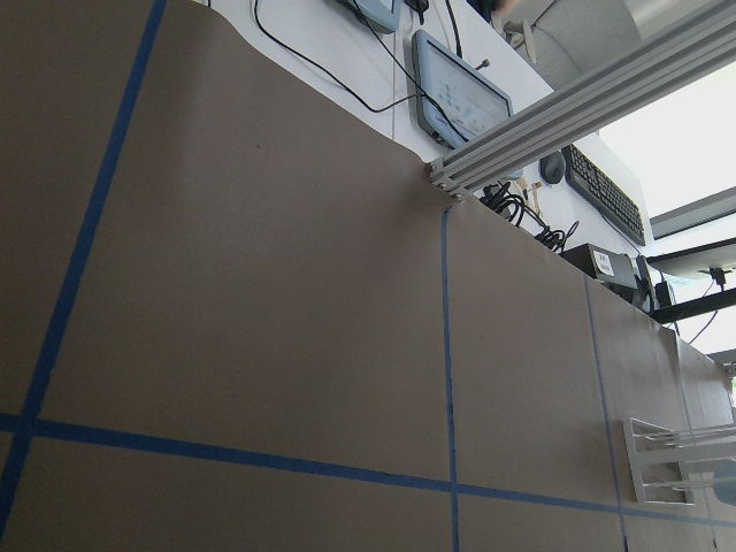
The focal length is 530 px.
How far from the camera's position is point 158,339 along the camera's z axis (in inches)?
15.29

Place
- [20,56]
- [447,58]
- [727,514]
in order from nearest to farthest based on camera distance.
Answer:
[20,56]
[447,58]
[727,514]

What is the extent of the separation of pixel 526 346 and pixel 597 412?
0.657 ft

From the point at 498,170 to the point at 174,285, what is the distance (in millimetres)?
429

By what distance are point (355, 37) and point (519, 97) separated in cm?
56.0

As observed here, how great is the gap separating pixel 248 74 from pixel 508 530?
0.563 meters

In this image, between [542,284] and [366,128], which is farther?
[542,284]

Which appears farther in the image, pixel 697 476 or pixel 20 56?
pixel 697 476

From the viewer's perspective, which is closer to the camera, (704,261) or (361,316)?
(361,316)

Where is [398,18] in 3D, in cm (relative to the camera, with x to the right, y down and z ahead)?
(5.2, -45.3, 92.9)

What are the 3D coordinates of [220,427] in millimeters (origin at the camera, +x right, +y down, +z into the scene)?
(-111, 111, 400)

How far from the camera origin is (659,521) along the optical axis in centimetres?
87.3

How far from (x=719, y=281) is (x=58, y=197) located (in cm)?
141.7

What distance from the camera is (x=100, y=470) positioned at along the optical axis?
0.337 meters

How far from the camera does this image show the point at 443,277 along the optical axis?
0.659 meters

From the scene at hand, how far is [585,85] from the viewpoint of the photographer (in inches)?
21.81

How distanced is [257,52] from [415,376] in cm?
37.6

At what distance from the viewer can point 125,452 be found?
350mm

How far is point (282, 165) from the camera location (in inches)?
20.77

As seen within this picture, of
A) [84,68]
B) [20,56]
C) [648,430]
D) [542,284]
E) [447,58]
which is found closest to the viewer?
[20,56]

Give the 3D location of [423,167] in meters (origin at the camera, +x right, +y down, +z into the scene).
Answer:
(0.072, -0.146, 0.696)

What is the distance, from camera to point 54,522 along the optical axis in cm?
31.1

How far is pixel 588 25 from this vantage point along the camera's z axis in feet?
6.450
